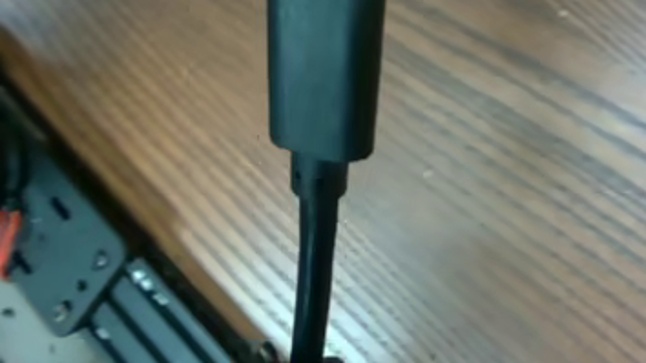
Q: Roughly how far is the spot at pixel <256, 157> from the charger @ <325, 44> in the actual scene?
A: About 21.0 cm apart.
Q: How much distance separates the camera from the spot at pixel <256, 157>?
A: 28.5 cm.
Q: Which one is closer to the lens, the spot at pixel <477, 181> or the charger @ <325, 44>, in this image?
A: the charger @ <325, 44>
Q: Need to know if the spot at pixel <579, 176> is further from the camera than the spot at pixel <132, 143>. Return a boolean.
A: false
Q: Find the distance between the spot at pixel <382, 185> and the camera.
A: Close to 26.3 cm.
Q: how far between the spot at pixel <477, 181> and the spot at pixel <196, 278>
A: roughly 14.8 cm
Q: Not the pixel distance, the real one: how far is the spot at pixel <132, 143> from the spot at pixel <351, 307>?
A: They're about 14.3 cm apart.
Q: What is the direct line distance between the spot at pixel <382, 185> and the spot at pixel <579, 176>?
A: Best guess: 8.0 cm.
